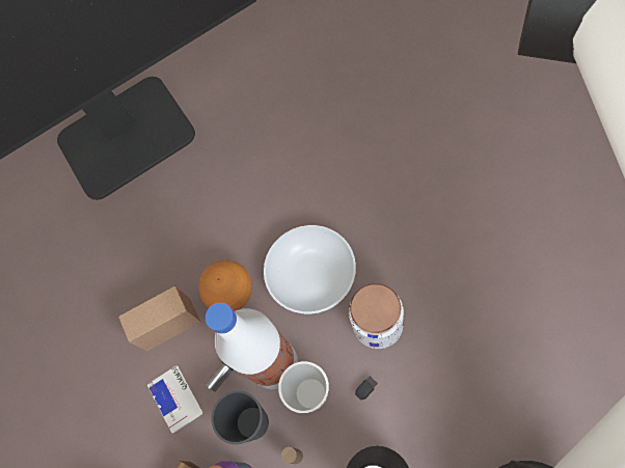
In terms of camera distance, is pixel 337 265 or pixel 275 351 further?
pixel 337 265

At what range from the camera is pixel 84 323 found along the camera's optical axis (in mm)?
1007

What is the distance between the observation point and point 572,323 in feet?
2.97

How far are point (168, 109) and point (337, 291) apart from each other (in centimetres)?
46.0

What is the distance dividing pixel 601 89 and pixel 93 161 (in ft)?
2.97

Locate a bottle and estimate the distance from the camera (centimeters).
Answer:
(250, 345), 73.0 centimeters

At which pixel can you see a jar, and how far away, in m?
(376,315), 0.843 m

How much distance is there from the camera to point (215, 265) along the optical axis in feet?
3.08

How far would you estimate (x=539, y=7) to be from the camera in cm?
43.1

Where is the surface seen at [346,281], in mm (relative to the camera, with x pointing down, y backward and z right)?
(73, -956, 52)

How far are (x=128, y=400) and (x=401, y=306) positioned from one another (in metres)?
0.44

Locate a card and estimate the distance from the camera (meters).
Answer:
(174,398), 0.942 meters

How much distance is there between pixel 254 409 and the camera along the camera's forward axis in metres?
0.92

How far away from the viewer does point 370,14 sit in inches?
45.34

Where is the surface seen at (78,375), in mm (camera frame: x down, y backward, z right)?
(221, -977, -367)

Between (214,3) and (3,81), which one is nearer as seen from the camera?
(3,81)

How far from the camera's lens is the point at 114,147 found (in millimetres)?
1109

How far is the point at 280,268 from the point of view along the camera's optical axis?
984mm

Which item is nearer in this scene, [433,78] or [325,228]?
[325,228]

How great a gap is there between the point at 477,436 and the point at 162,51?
755mm

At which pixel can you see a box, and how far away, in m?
(159, 319), 0.915 m
